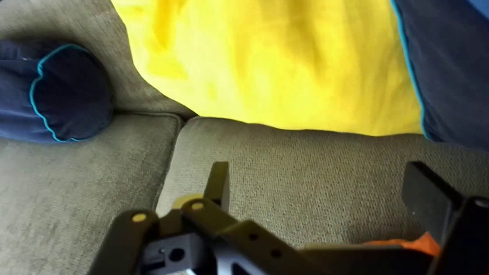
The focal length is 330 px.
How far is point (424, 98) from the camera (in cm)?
25.3
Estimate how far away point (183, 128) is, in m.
0.564
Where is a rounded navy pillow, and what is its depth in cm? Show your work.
Location: (71, 92)
Edge pixels: (42, 38), (42, 142)
Span in pixels = 142 − 38 = 104 px
True span ≈ 16.9 cm
Depth = focal length × true span / span in pixels = 330 × 16.9 / 104 = 53.6 cm
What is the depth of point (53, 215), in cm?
52.3
